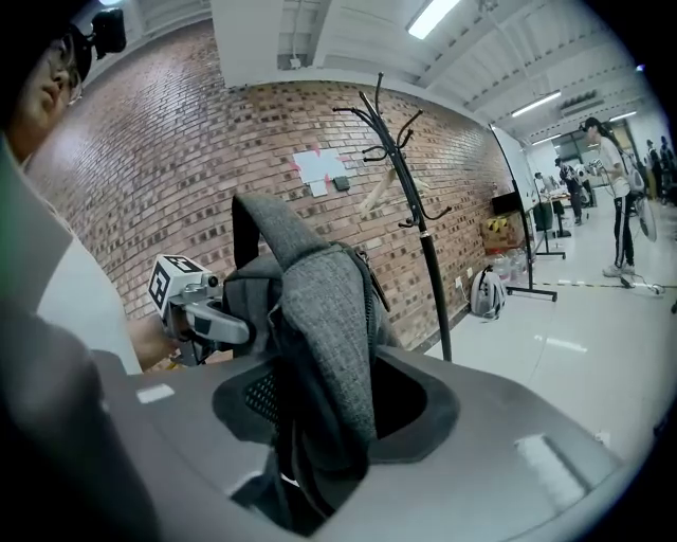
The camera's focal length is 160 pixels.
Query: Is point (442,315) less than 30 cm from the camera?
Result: no
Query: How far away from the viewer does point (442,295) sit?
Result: 64.2 cm
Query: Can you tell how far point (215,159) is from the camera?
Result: 70.7 cm
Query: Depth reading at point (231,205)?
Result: 76.0 cm
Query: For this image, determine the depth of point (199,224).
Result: 71.0 cm
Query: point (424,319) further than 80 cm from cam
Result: yes
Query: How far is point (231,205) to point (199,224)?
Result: 21.4 cm
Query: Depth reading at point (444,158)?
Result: 126.0 cm
